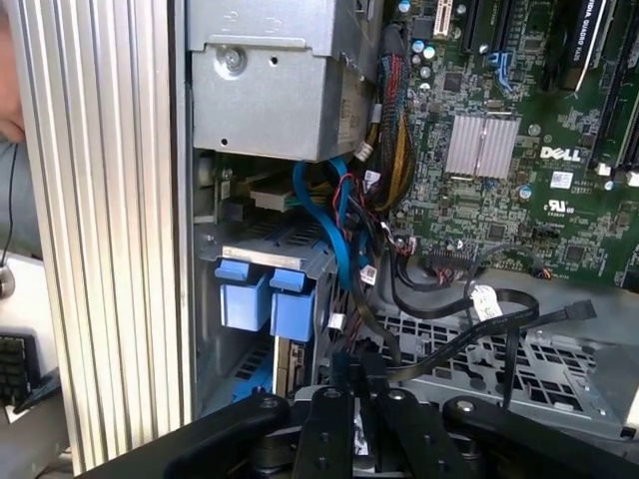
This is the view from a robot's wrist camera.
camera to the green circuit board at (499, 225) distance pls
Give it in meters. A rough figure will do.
0.30 meters
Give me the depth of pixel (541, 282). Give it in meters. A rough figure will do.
0.32 meters
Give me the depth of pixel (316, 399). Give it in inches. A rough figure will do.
4 inches
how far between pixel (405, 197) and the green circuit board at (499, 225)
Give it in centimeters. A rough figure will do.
7 centimeters
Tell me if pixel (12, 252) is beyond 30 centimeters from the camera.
Yes
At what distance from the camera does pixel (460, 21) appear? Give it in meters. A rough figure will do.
0.27 meters
